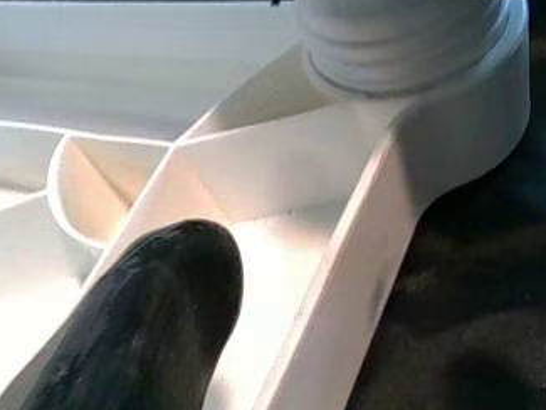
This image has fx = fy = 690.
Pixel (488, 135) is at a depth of 0.163 m.
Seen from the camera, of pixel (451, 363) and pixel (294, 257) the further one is pixel (294, 257).
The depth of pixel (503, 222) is 0.158 m.
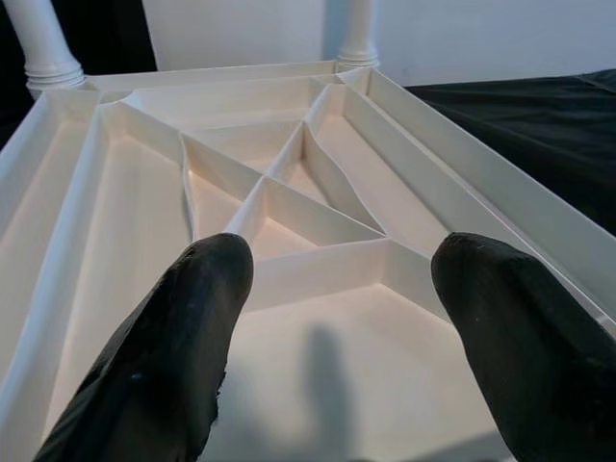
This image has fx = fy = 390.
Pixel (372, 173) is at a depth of 0.291 m.
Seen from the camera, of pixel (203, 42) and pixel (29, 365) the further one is pixel (203, 42).
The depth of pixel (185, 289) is 0.067 m.
